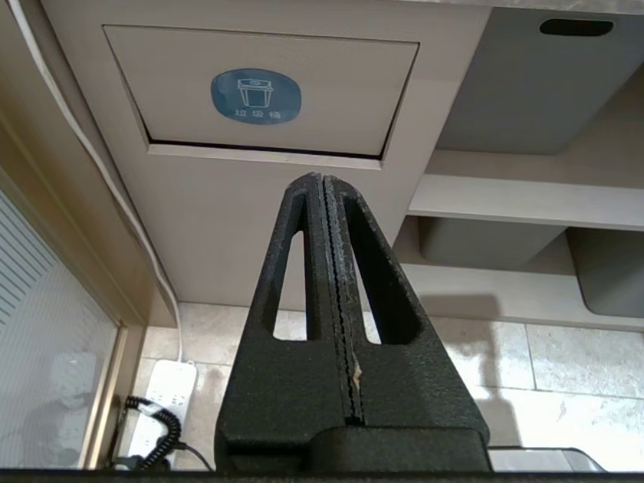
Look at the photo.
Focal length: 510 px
Does the round blue sticker fit in 4 cm of space side to side? Answer yes or no.
=> No
Is the round blue sticker farther from the camera than the power strip, or is it the other way around?
=> power strip
